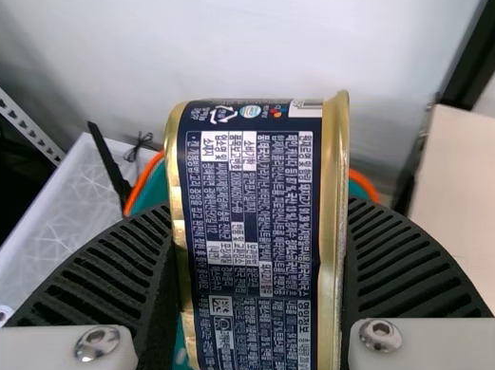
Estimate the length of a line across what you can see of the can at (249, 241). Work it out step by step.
Physical size ≈ 4.7 cm
Endpoints: (174, 241), (345, 241)
Apparent size = 345 − 174 = 171 px
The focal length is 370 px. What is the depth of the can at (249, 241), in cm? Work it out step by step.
Distance = focal length × physical size / apparent size = 370 × 4.7 / 171 = 10.2 cm
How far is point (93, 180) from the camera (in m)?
0.594
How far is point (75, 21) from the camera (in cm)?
56.1
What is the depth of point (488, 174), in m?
0.425
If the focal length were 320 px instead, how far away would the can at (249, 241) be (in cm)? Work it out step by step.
Distance = focal length × physical size / apparent size = 320 × 4.7 / 171 = 8.8 cm
